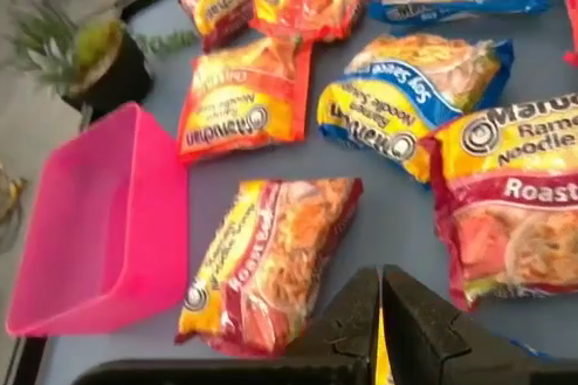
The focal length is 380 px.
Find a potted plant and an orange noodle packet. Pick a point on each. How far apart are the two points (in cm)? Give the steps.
Potted plant: at (82, 59), depth ≈ 40.5 cm
Orange noodle packet: at (246, 98), depth ≈ 31.7 cm
Offset in the image plane ≈ 21.4 cm
Depth offset = 40.5 − 31.7 = 8.8 cm
Distance = √(offset in the image plane² + depth offset²) = √(21.4² + 8.8²) = 23.1 cm
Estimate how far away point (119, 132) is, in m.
0.36
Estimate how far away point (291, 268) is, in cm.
23.2
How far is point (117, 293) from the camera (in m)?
0.26
